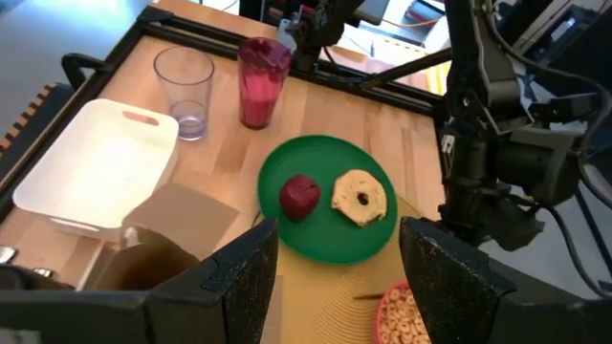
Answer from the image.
Q: Would pulling the cup to the right bring it closer to the centre of the photo?
A: yes
Q: Would rotating the camera to the right push the cup further from the centre of view?
A: yes
